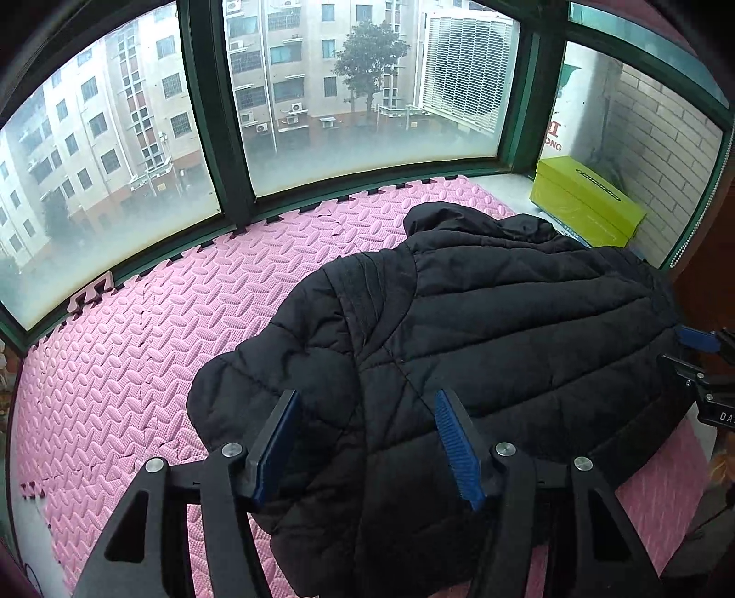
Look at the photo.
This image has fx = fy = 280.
measured depth of the point at (392, 449) (millimeters): 139
the point at (392, 461) observed depth (millimeters): 135
the point at (364, 301) distance from viewpoint (millimeters): 194
the point at (417, 449) distance to camera (millimeters): 138
